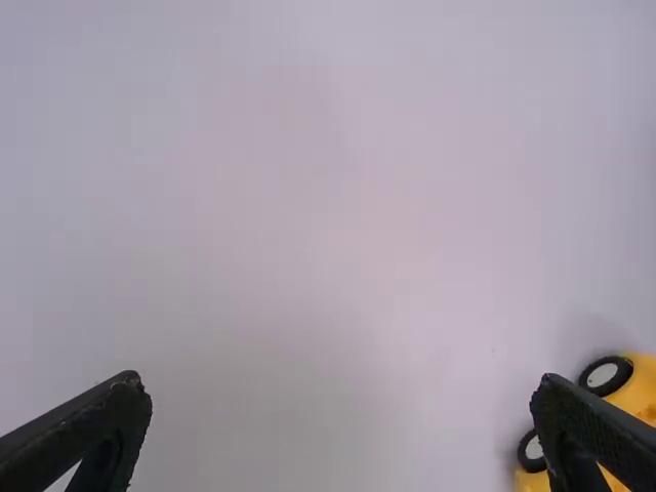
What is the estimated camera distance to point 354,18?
0.251 meters

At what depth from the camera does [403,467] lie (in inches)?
7.90

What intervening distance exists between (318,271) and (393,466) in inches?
4.20

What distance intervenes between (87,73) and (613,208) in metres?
0.322

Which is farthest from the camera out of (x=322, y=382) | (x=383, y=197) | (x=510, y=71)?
(x=510, y=71)

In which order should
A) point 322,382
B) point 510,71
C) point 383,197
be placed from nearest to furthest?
point 322,382 → point 383,197 → point 510,71

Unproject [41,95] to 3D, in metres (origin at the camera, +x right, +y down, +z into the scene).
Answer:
(-0.172, -0.090, 0.231)

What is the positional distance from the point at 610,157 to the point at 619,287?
3.13 inches

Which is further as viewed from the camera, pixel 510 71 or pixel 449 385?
pixel 510 71

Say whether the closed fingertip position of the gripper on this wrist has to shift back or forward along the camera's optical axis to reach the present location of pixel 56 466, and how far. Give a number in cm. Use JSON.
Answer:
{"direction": "back", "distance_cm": 2.9}

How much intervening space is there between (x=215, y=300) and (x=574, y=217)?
0.685 ft

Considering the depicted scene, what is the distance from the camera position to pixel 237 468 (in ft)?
0.644

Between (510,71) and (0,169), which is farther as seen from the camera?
(510,71)

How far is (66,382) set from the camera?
0.656ft

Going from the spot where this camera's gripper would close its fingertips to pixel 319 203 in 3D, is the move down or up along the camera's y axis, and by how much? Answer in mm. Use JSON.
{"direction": "up", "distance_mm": 61}

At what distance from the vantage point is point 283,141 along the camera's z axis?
23.2 cm

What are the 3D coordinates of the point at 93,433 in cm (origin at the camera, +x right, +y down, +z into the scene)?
(-4.6, 3.5, 7.5)

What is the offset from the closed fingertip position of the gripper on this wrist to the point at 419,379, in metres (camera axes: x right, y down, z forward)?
(0.043, 0.034, 0.115)

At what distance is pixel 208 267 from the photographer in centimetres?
21.6

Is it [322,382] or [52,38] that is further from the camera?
[52,38]

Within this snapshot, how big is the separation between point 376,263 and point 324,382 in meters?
0.069

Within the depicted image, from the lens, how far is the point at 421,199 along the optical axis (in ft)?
0.752

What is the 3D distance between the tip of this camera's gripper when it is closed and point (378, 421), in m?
0.124

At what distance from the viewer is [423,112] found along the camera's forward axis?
9.46 inches

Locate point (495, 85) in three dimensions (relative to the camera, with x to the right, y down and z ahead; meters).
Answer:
(0.098, -0.102, 0.246)

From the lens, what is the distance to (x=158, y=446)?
196 mm

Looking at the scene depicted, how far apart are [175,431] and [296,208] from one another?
13.0 centimetres
